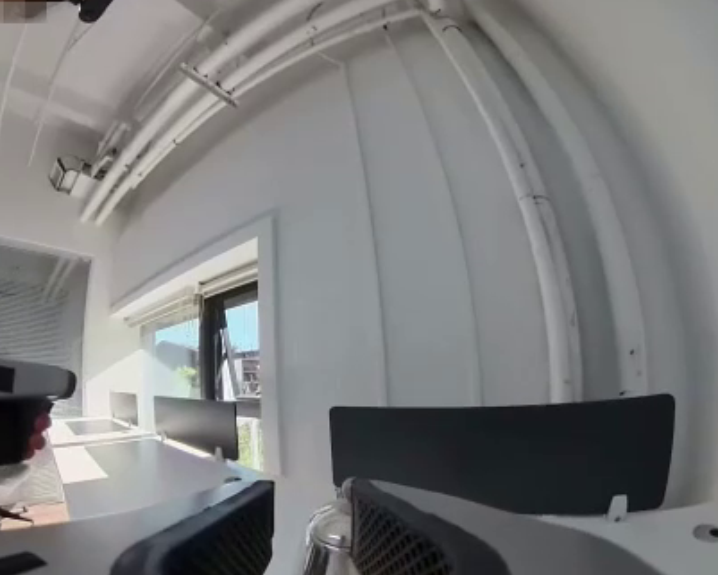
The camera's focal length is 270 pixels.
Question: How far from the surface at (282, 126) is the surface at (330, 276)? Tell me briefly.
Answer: ~1.02 m

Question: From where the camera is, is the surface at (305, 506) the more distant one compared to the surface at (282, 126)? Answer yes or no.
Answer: no

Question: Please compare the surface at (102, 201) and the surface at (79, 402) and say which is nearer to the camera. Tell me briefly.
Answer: The surface at (79, 402) is closer.

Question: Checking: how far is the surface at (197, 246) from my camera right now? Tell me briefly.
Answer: 1.54 m from the camera.

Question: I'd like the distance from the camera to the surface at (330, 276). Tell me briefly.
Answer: Depth: 1.09 m.

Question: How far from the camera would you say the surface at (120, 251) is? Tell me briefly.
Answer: Depth: 2.18 m.

